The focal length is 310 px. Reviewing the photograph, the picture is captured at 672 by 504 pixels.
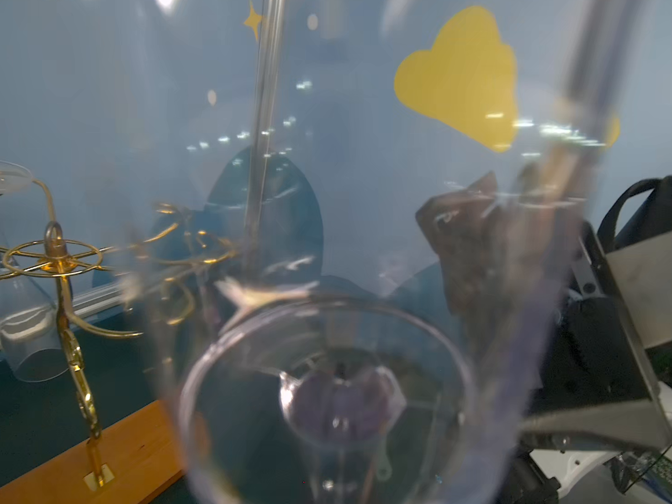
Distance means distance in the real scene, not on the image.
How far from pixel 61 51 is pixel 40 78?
43mm

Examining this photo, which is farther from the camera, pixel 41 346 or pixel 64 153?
pixel 64 153

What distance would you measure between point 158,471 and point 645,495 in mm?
889

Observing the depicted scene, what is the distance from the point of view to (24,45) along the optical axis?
41.0 centimetres

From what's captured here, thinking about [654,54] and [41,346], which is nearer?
[41,346]

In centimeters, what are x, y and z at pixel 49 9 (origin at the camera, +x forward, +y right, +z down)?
(41.9, -35.0, -27.6)

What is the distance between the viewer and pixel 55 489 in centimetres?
33.7

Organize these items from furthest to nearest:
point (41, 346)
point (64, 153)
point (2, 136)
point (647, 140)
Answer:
1. point (647, 140)
2. point (64, 153)
3. point (2, 136)
4. point (41, 346)

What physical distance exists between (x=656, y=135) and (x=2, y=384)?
1.066m

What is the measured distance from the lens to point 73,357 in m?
0.280

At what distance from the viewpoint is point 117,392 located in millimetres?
474

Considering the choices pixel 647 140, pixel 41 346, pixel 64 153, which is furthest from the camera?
pixel 647 140

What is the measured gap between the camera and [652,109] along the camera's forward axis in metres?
0.502

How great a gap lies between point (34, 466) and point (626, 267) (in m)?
0.618

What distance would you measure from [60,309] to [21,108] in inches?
12.76

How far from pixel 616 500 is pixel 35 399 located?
100.8 cm

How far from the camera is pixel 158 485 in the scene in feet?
1.193

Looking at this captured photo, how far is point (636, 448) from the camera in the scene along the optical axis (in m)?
0.126

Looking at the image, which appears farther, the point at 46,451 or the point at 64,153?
the point at 64,153

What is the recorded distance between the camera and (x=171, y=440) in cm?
41.3

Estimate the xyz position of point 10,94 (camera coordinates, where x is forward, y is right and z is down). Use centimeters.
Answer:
(41.2, -40.2, -18.1)

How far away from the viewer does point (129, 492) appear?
0.350 meters

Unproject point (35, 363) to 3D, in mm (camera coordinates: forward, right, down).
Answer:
(322, -318, 111)
